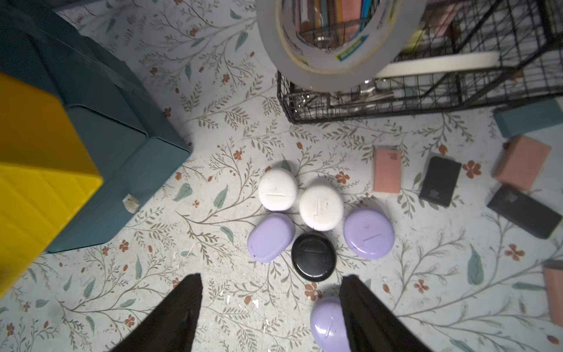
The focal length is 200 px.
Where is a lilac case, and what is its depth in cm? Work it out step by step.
Location: (270, 237)
Opposite edges: (250, 256), (290, 218)
Size in pixels = sqrt((290 - 250)**2 + (256 - 218)**2) = 55 px
Actual size ~ 5.9 cm
Distance from the camera = focal length * actual size / size in pixels = 200 * 5.9 / 55 = 21.5 cm
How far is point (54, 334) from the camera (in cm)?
30.1
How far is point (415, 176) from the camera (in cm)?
21.6
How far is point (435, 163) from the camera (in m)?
0.207
